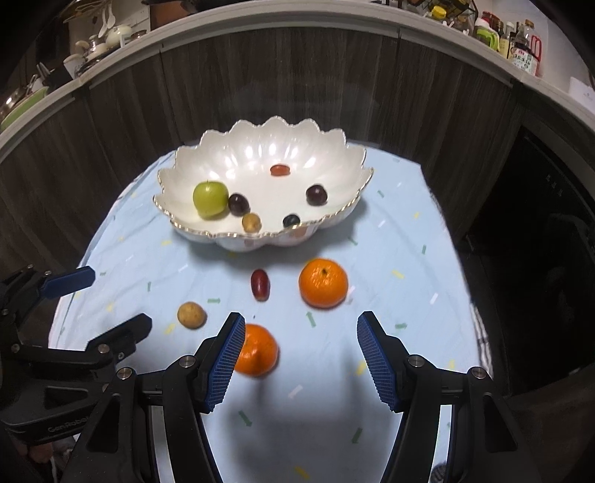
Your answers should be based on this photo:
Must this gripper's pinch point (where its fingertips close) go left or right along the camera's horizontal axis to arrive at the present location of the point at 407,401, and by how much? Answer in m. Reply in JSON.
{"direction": "right", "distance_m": 0.035}

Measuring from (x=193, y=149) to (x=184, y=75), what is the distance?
33.6 centimetres

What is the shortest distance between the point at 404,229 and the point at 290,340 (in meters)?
0.20

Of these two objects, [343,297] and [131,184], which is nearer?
[343,297]

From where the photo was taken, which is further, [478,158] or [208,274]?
[478,158]

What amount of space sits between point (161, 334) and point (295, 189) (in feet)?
0.84

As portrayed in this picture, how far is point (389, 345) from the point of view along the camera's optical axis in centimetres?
8.6

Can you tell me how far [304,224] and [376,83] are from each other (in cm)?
46.7

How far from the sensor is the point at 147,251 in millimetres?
258

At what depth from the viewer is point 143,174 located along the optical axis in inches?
14.23

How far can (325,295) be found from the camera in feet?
0.66

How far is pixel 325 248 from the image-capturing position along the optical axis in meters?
0.27

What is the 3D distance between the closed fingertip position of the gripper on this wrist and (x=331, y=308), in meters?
0.10

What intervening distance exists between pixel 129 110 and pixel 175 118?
0.606 ft

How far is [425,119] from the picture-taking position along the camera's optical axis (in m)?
0.45

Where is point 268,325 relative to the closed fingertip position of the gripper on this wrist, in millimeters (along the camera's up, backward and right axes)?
(-29, -80, -32)

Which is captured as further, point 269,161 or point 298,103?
point 298,103

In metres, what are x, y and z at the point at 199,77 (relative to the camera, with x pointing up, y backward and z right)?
(0.456, -0.407, -0.257)

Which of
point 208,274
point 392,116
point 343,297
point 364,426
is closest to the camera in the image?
point 364,426

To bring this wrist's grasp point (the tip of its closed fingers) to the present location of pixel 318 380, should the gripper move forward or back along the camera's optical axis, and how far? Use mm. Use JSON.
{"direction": "forward", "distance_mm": 47}

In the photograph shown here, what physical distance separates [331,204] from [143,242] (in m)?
0.26

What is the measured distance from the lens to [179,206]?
26.7 cm

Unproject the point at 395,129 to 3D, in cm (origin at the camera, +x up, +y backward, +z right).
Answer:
(32.9, -49.6, 24.6)

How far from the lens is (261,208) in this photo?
0.30m

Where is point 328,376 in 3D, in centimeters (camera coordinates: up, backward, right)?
(-10.4, -17.8, 2.4)

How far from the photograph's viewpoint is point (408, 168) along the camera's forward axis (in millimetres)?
360

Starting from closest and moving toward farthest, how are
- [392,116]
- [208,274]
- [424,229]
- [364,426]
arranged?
[364,426]
[208,274]
[424,229]
[392,116]
